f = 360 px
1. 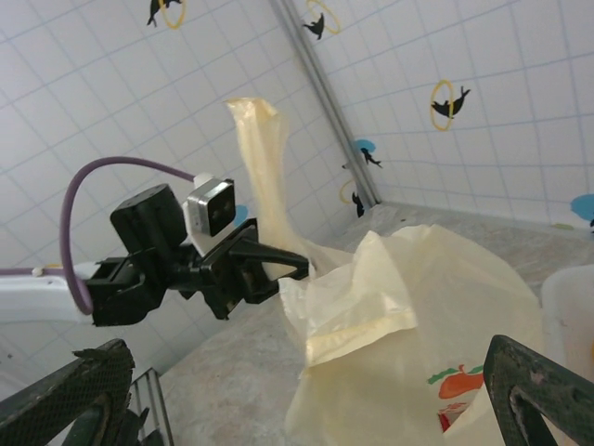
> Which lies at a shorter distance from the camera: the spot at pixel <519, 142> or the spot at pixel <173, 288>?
the spot at pixel <173, 288>
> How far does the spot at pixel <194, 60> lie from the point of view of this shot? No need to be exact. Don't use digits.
eighty centimetres
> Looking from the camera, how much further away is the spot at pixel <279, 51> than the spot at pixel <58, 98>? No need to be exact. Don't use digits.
nineteen centimetres
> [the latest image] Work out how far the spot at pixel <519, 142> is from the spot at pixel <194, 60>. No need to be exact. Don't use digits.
sixty-seven centimetres
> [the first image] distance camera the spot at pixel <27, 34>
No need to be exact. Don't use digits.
sixty-six centimetres
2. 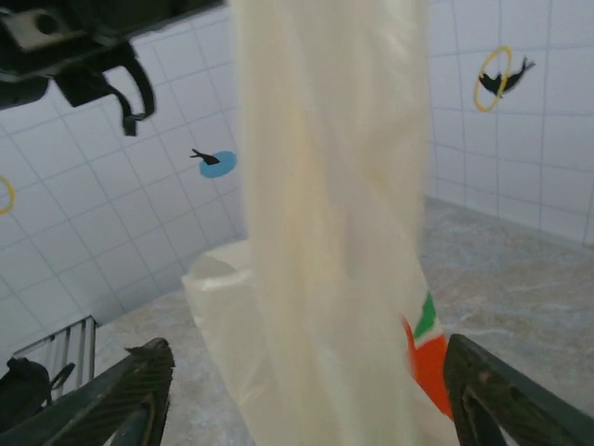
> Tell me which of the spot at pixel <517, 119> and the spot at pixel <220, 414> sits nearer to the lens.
the spot at pixel <220, 414>
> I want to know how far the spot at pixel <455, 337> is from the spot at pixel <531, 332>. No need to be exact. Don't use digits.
forty-three centimetres
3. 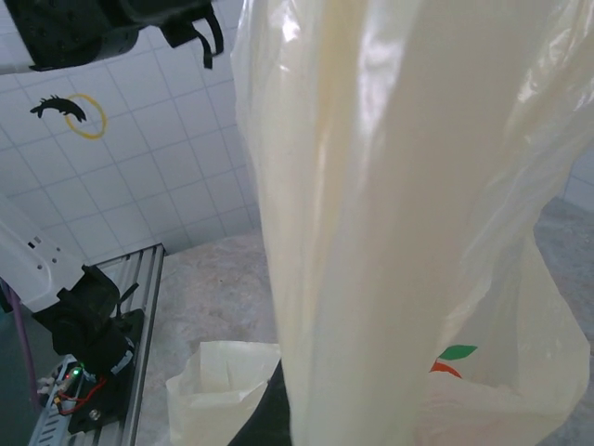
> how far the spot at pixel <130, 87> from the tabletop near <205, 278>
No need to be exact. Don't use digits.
thirty-seven centimetres
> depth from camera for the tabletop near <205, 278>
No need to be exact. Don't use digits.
sixty-six centimetres
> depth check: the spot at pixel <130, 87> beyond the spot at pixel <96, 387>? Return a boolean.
true
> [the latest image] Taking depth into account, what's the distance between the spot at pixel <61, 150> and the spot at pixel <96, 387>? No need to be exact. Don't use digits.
forty-four centimetres
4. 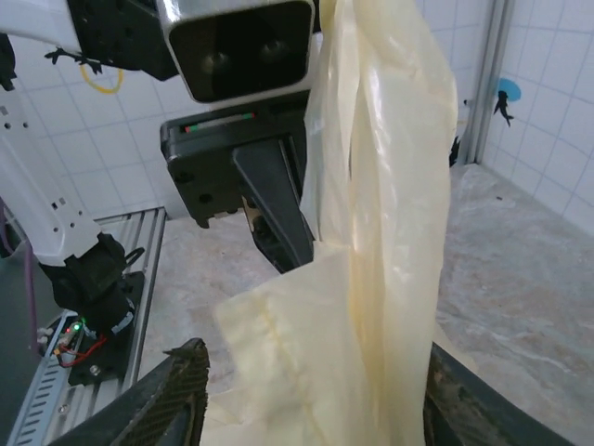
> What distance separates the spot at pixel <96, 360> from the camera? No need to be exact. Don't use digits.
forty-eight centimetres
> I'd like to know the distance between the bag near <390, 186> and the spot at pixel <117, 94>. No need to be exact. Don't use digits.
seventy-one centimetres
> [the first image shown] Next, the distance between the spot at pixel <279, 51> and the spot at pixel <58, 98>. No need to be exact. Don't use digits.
forty-nine centimetres
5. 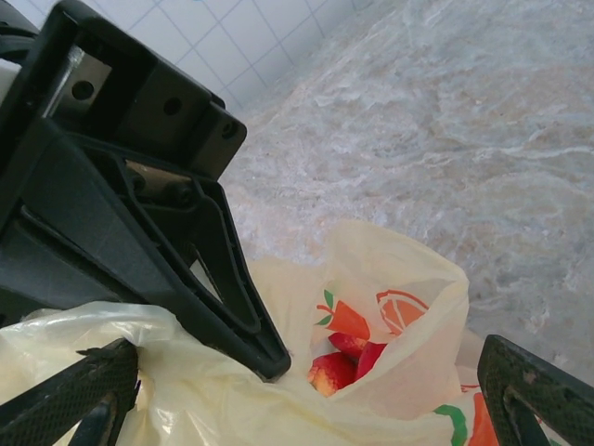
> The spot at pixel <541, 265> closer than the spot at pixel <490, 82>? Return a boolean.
true
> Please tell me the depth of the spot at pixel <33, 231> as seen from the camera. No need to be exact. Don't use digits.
ten centimetres
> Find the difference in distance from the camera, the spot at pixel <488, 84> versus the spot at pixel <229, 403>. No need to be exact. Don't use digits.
thirty-seven centimetres
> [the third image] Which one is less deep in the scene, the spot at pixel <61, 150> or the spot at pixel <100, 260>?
the spot at pixel <61, 150>
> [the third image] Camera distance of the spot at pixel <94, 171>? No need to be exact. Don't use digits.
seventy centimetres
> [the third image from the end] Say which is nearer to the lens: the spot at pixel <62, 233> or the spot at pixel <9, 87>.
the spot at pixel <9, 87>
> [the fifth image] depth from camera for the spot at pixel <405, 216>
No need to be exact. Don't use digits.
forty-two centimetres
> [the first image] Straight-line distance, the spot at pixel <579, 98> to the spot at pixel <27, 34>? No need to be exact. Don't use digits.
ninety-two centimetres
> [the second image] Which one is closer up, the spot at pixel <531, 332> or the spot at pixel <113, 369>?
the spot at pixel <113, 369>
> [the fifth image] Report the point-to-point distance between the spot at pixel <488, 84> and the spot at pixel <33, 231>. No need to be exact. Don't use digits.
fifty-one centimetres
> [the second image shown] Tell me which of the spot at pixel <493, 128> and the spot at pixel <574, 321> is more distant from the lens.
the spot at pixel <493, 128>
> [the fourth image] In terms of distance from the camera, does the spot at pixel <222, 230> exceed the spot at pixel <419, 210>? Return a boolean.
true
